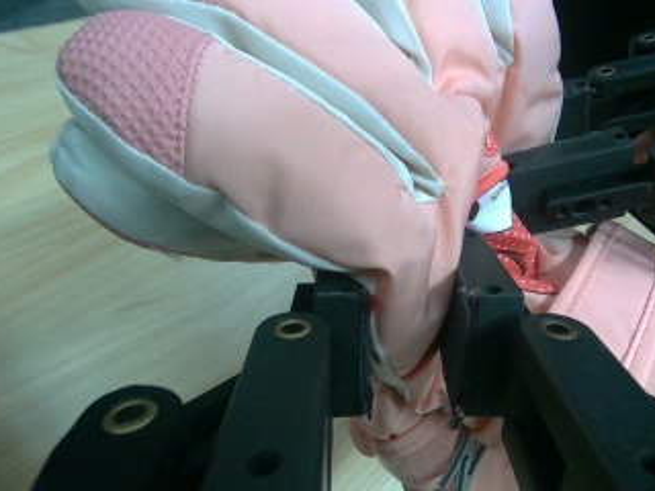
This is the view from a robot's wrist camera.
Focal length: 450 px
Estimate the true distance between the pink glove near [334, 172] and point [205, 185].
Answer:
2.0 centimeters
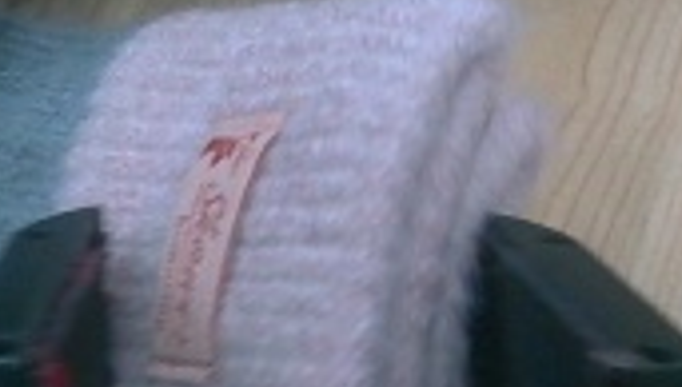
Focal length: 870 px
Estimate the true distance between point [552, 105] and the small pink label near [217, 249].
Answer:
6.7 centimeters
